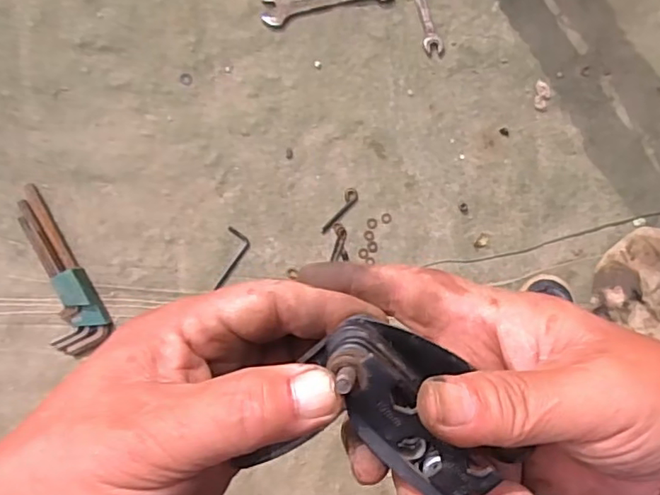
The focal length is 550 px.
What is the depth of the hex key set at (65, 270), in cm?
58.2
